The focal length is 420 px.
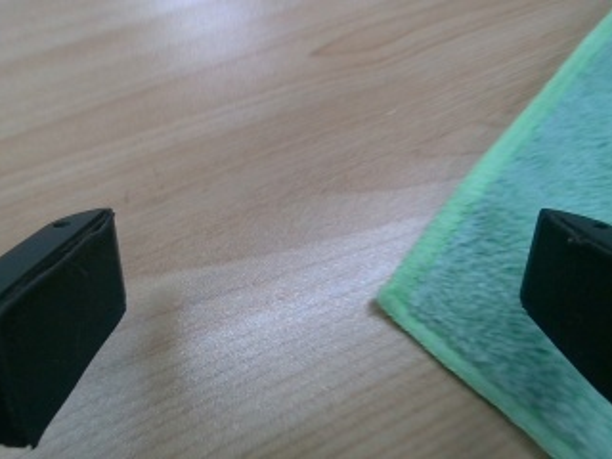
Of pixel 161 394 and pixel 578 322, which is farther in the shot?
pixel 161 394

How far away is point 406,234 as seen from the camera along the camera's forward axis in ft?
0.41

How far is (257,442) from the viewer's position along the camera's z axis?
0.10 metres

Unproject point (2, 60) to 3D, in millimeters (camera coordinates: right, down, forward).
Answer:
(-112, -62, 149)

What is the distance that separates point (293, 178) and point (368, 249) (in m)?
0.03

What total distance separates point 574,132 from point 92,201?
160 mm

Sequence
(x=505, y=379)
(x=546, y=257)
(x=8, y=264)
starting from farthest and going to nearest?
(x=505, y=379) > (x=546, y=257) > (x=8, y=264)

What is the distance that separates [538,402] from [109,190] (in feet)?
0.44

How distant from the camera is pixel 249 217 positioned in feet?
0.41

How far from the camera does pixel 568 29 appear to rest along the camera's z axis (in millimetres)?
167

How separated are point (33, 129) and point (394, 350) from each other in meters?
0.14

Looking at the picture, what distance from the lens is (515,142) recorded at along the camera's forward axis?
0.462 ft

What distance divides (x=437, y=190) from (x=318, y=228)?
4.0 centimetres

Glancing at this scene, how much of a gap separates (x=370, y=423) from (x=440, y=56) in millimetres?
131

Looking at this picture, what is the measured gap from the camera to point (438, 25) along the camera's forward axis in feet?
0.54

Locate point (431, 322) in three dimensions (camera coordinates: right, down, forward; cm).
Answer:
(3.4, 2.5, 11.3)

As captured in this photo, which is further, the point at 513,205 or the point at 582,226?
the point at 513,205

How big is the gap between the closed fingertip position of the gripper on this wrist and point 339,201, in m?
0.02

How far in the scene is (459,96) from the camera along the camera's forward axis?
0.490ft

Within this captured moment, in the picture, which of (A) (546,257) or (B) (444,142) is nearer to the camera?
(A) (546,257)

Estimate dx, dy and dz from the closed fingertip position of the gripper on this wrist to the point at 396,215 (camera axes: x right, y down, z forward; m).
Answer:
(0.020, -0.006, 0.015)

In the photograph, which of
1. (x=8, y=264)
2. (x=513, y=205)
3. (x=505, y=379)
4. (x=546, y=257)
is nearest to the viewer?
(x=8, y=264)

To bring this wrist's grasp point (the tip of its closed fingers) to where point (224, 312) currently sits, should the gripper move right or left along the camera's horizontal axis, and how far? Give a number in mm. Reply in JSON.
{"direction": "left", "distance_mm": 29}

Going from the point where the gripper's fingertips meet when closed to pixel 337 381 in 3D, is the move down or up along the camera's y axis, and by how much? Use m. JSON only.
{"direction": "down", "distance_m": 0.037}

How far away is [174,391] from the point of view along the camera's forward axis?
10.3 centimetres

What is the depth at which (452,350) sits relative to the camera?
0.11m

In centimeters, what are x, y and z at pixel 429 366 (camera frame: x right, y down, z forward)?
(3.2, 3.6, 10.8)
